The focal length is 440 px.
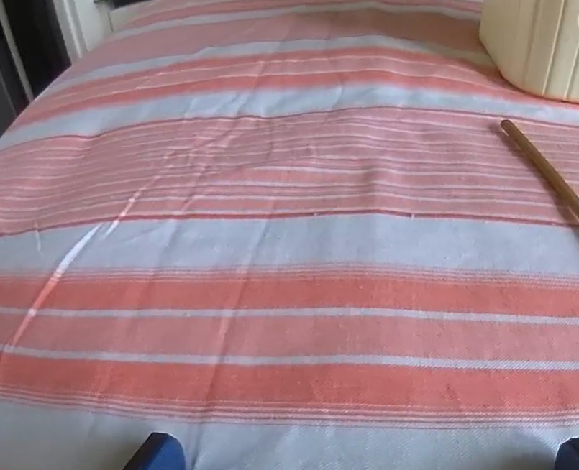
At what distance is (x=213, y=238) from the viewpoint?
0.166 m

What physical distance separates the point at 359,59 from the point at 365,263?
6.85 inches

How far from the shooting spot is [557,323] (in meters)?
0.121

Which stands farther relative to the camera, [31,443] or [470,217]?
[470,217]

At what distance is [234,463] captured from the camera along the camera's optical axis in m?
0.104

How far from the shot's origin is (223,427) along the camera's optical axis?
4.42 inches

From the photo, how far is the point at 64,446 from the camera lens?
0.369ft

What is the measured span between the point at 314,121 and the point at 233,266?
9.9 cm

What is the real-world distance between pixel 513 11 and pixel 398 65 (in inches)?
3.24

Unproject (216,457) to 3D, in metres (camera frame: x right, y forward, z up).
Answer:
(-0.021, 0.106, -0.057)

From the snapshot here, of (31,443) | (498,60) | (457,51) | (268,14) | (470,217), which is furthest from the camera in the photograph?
(268,14)

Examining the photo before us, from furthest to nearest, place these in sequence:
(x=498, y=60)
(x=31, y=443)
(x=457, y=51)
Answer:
(x=457, y=51)
(x=498, y=60)
(x=31, y=443)

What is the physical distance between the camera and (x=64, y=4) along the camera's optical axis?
57.8cm

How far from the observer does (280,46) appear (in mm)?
300

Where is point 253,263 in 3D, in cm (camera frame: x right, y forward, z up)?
(-1.3, 15.4, -1.0)

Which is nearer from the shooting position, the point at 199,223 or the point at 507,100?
the point at 199,223

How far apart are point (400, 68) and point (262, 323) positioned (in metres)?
0.194

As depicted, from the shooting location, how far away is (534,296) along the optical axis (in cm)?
12.9

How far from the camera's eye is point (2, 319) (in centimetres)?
15.3

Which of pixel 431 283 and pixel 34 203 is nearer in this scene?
pixel 431 283

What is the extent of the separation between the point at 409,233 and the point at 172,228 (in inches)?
3.60

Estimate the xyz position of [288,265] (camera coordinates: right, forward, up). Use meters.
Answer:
(0.000, 0.151, -0.010)

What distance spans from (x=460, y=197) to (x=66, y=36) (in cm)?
70.6
